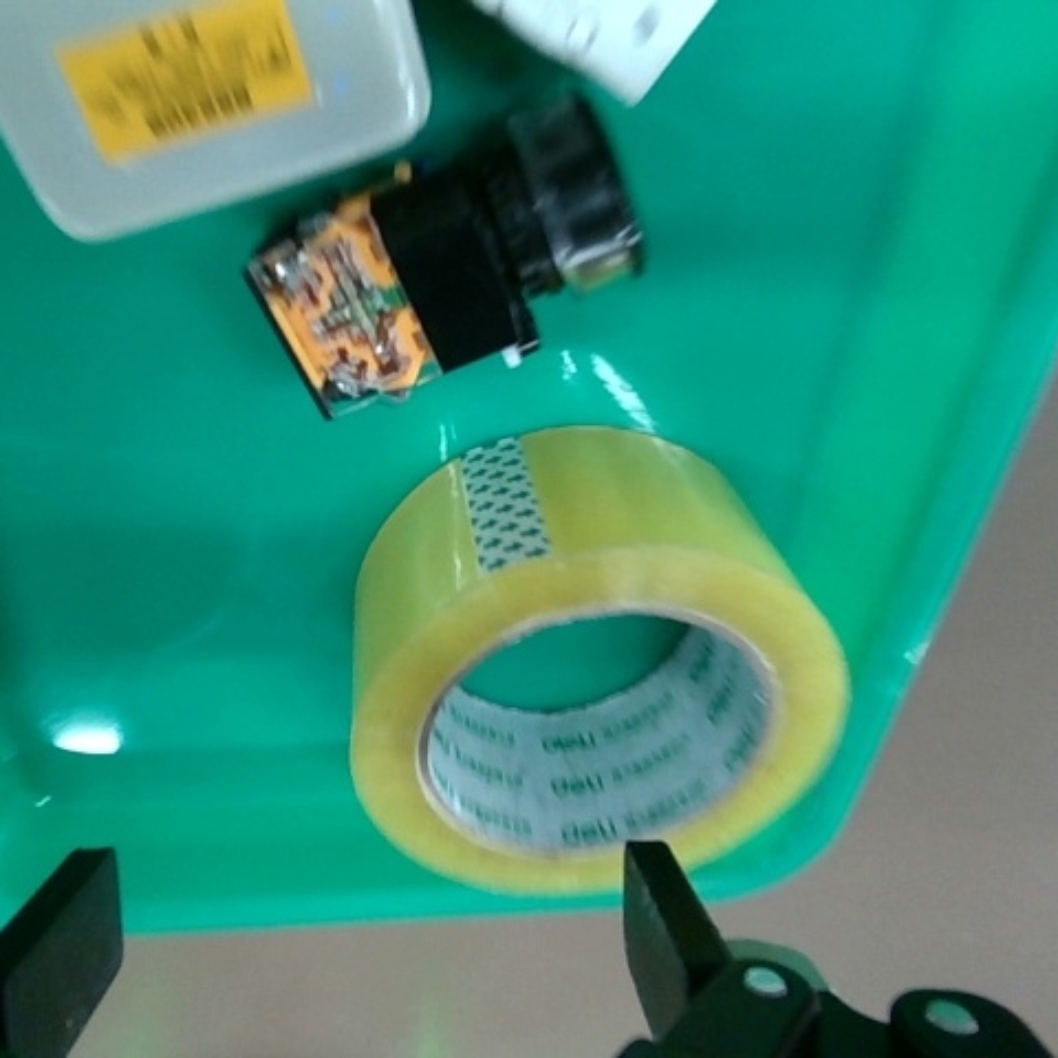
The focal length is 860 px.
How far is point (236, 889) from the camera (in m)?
0.250
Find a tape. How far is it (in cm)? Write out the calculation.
Location: (578, 523)
Opposite edges: (355, 661), (843, 661)
Size in pixels = 843 − 355 = 488 px
Actual size ≈ 10.6 cm
Depth = focal length × actual size / size in pixels = 860 × 10.6 / 488 = 18.7 cm
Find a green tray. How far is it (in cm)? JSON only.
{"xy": [42, 505], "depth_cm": 19.9}
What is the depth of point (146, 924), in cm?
24.7
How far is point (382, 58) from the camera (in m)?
0.114
